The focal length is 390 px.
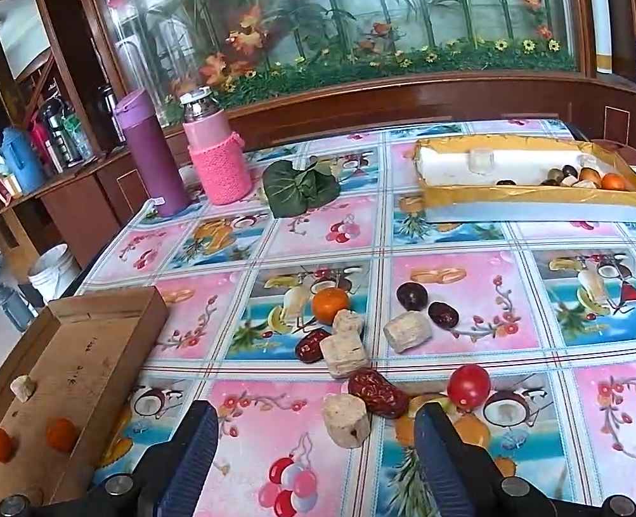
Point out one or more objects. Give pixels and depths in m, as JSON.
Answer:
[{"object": "red date", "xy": [378, 392], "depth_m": 0.246}, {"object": "yellow-rimmed box", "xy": [530, 205], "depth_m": 0.384}, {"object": "red tomato", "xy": [468, 384], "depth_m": 0.232}]

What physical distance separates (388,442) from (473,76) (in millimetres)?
1316

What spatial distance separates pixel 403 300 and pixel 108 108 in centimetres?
175.2

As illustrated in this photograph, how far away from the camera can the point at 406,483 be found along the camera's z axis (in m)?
0.207

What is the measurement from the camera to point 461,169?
0.533m

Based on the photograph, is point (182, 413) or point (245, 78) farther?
point (245, 78)

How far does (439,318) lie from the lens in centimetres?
30.1

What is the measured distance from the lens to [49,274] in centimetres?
170.2

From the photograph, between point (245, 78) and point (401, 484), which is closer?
point (401, 484)

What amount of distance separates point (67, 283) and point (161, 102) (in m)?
1.081

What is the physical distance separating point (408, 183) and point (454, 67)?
988 mm

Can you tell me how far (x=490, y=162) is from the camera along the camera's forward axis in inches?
19.84

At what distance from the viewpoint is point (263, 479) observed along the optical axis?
0.755 feet

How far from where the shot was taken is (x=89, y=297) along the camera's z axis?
42.2cm

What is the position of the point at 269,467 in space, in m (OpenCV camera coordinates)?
(-0.033, 0.142, 0.237)

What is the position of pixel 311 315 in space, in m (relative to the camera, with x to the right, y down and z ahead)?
(-0.006, 0.053, 0.358)

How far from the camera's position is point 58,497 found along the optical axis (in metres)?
0.199

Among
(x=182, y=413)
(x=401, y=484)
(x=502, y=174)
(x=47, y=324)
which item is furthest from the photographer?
(x=502, y=174)
